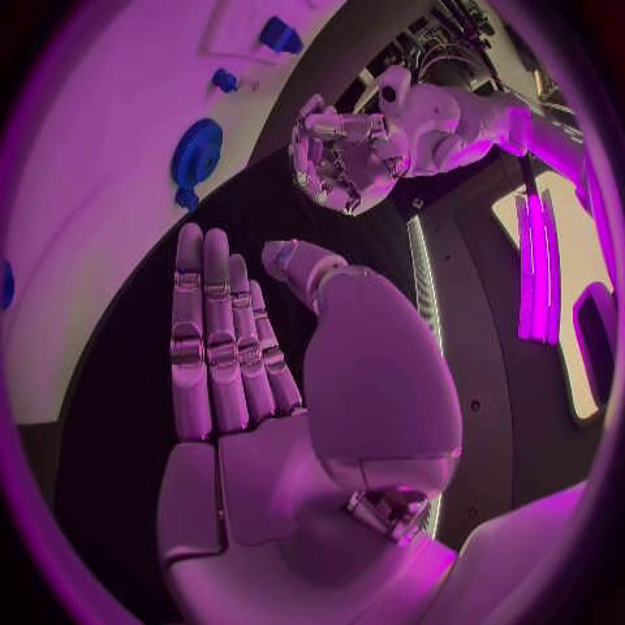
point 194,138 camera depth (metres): 0.107
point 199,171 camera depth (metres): 0.132
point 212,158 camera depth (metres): 0.138
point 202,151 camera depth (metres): 0.121
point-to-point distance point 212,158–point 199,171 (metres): 0.019
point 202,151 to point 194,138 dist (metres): 0.014
